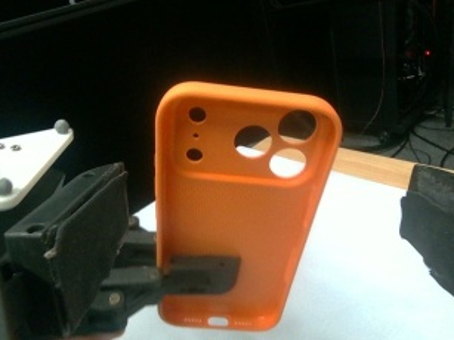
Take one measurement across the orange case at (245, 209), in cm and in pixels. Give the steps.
True span ≈ 7.6 cm
Edge pixels: (157, 200), (313, 217)
Span in pixels = sqrt((313 - 157)^2 + (217 - 200)^2) = 157 px
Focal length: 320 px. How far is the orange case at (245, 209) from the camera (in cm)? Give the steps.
Distance from the camera = focal length * true span / span in pixels = 320 * 7.6 / 157 = 15.5 cm
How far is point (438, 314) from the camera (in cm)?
28.3
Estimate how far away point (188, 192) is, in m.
0.154
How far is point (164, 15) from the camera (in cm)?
114.3
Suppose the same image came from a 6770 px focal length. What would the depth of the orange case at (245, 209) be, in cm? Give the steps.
Distance from the camera = focal length * true span / span in pixels = 6770 * 7.6 / 157 = 327.7 cm
